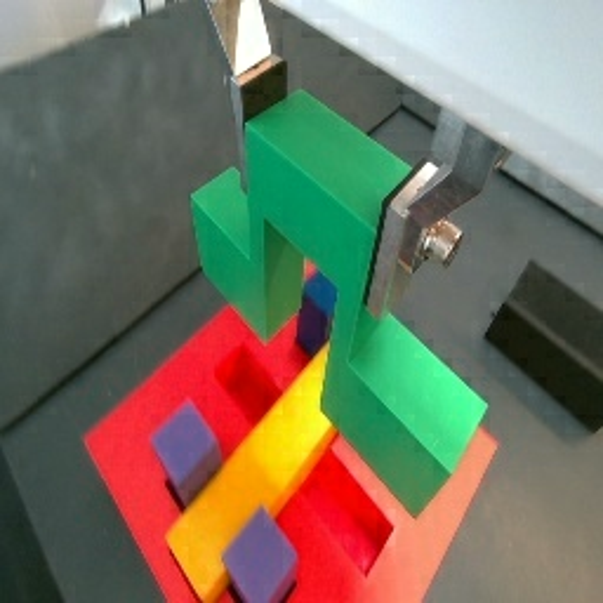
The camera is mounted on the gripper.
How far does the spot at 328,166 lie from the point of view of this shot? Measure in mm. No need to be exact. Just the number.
132
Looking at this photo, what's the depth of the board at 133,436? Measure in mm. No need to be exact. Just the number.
281
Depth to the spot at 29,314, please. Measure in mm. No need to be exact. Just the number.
339
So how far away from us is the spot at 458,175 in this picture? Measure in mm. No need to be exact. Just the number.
93
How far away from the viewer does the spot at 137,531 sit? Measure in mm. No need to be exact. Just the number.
250
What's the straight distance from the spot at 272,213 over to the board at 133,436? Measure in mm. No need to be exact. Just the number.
200
